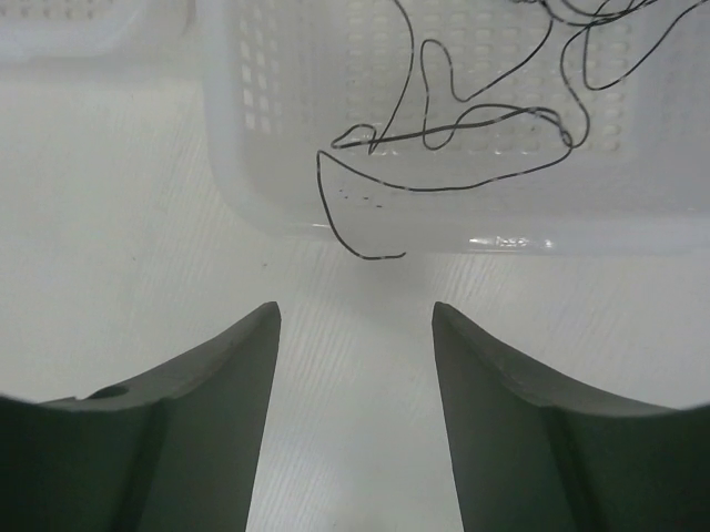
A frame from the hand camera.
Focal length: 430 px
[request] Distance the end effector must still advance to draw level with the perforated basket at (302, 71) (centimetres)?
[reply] 20.1 centimetres
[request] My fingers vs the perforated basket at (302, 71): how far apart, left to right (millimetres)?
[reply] left: 34 millimetres
